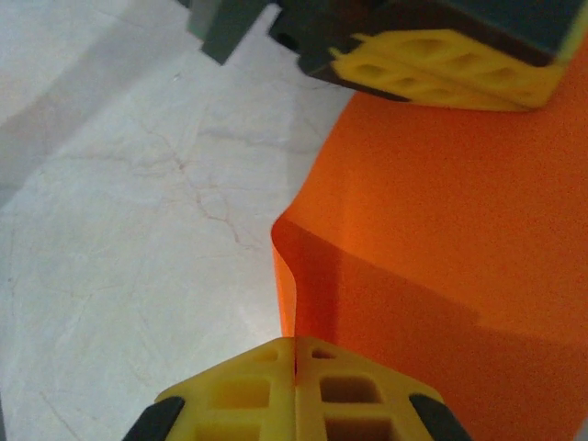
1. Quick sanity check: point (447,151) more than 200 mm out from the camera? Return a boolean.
False
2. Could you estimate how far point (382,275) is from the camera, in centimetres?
11 cm
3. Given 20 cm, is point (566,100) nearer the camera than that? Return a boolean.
True
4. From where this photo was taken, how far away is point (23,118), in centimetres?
26 cm
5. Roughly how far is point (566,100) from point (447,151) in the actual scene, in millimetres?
33 mm
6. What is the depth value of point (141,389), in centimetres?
14 cm
